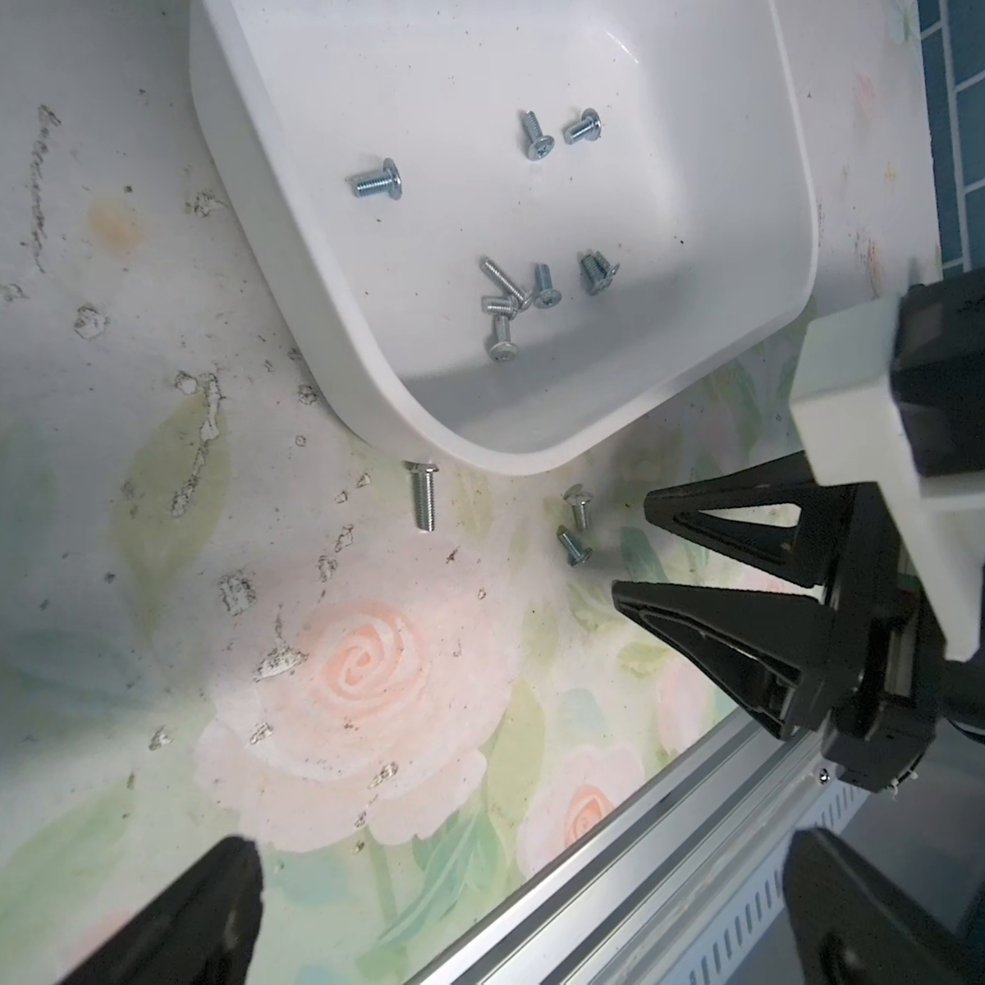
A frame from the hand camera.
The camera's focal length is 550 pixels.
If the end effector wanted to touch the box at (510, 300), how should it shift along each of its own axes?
left: 0.6 centimeters, up: 6.3 centimeters, forward: 17.4 centimeters
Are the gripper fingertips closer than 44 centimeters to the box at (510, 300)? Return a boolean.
true
